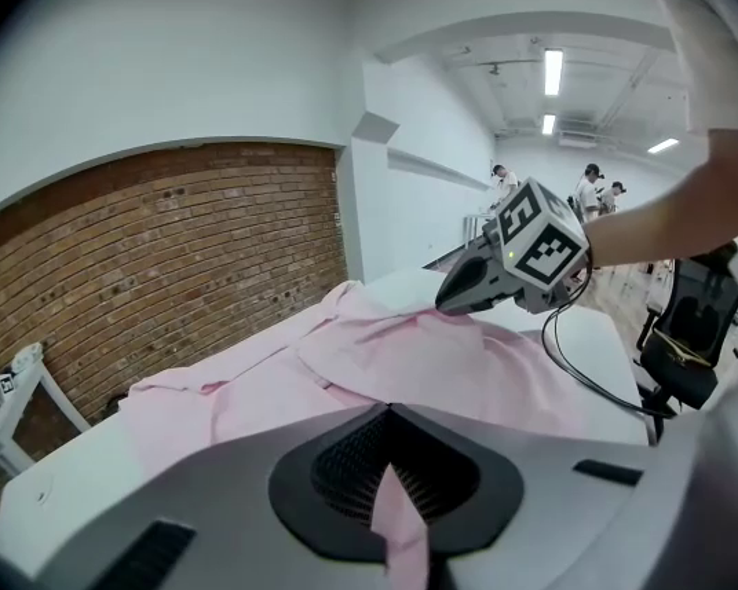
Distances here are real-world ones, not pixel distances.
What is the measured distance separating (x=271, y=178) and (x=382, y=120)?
869 millimetres

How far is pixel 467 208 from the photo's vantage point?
3848 mm

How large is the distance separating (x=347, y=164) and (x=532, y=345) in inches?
62.35

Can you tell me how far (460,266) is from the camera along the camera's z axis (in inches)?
10.82

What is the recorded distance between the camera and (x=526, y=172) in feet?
13.782

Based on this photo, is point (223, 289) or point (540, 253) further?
point (223, 289)

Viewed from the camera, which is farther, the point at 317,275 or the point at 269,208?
the point at 317,275

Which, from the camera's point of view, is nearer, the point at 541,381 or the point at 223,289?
the point at 541,381

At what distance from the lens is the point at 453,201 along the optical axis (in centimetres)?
323.8

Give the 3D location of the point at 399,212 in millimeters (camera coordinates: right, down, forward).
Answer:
(332, -916, 2199)

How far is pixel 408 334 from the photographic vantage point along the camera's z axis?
31.1 centimetres

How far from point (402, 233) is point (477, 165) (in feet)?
9.782

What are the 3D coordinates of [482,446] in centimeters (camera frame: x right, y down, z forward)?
(3.8, 5.2, 5.5)

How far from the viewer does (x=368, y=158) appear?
1439mm

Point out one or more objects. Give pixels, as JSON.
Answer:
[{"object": "brick wall", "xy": [152, 261]}]

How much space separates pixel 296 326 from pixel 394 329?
177 mm

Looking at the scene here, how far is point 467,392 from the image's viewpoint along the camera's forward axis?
0.659 ft

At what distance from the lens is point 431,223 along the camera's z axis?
2.804 meters
